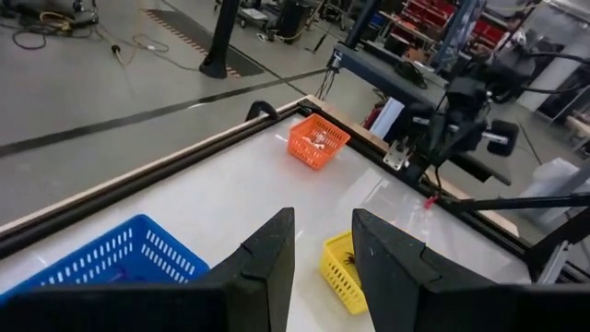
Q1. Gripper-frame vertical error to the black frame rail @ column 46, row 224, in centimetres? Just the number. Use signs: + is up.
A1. -12.6

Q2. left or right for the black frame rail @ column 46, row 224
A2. left

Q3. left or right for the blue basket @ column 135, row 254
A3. left

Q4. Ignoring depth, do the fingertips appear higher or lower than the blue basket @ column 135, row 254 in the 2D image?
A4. higher

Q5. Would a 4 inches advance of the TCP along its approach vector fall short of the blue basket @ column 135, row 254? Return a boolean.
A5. true

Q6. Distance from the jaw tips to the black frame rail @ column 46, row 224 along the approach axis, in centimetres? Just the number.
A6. 20.9

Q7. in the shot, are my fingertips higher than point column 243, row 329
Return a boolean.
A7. true

